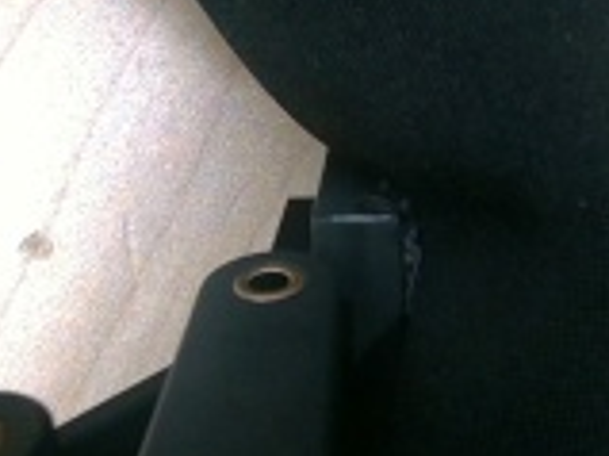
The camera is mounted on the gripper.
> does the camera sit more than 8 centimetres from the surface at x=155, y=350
yes
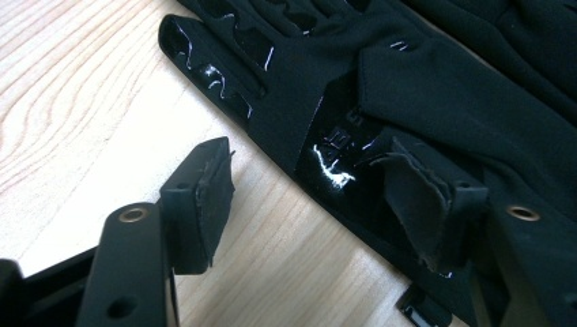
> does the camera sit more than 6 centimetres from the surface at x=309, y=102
yes
